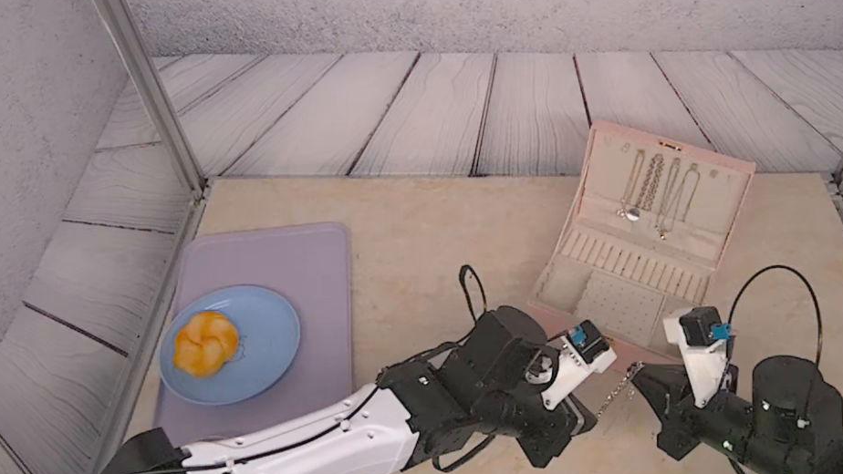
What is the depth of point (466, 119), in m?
1.18
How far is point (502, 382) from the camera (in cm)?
63.9
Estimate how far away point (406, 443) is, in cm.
55.4
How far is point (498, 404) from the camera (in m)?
0.66
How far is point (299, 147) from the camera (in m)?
1.22
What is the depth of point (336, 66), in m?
1.10
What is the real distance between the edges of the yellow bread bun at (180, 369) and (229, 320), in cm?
9.2
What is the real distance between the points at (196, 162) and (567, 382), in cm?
85.1
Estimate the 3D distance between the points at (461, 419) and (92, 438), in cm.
65.2
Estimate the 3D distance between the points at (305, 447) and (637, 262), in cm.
64.5
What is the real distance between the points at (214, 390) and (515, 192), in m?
0.58
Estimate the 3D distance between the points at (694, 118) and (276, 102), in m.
0.70
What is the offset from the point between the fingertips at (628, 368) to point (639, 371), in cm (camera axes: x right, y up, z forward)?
0.8, 0.1, -1.8
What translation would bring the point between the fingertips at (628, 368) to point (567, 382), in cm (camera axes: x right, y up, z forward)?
-7.4, -0.2, -5.7
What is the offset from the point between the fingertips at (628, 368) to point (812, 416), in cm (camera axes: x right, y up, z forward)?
10.4, 0.4, -20.9
